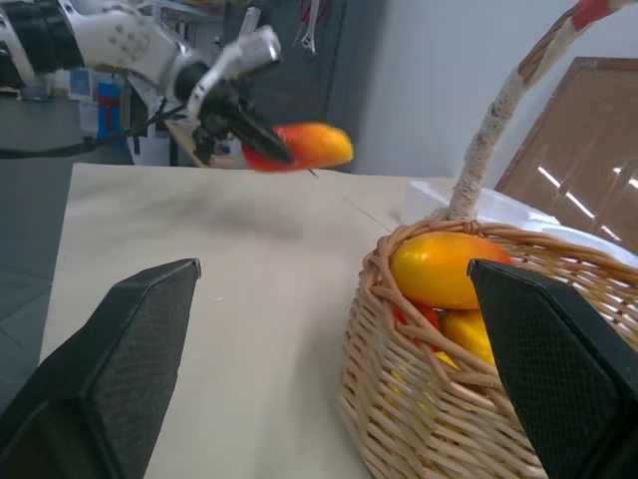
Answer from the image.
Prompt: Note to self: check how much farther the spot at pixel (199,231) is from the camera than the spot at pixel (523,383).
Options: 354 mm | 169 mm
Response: 354 mm

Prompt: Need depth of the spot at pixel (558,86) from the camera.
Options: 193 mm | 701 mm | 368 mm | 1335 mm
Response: 701 mm

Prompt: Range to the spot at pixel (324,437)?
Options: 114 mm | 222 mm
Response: 222 mm

